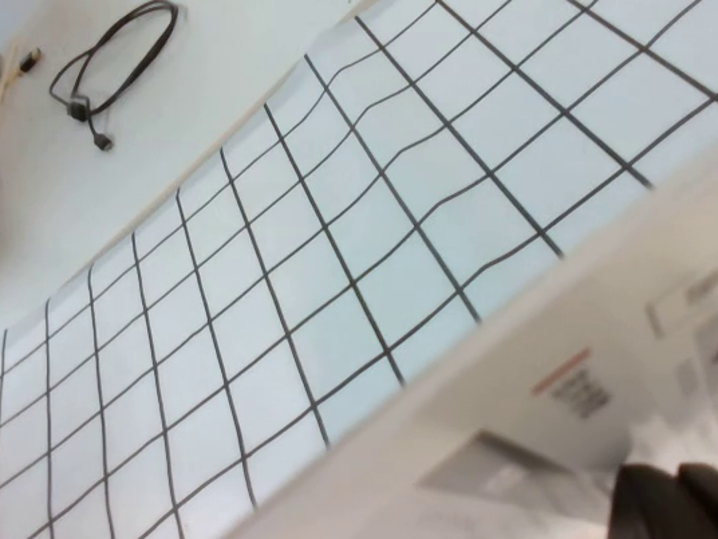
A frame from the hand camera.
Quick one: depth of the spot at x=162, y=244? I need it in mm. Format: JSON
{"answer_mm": 517}
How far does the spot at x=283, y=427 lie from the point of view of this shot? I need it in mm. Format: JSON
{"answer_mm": 363}
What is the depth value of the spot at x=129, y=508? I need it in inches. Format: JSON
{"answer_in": 15.7}
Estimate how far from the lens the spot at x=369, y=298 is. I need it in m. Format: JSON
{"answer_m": 0.374}
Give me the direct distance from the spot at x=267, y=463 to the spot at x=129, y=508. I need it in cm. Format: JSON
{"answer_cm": 9.0}
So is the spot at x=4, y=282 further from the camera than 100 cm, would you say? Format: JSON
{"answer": false}
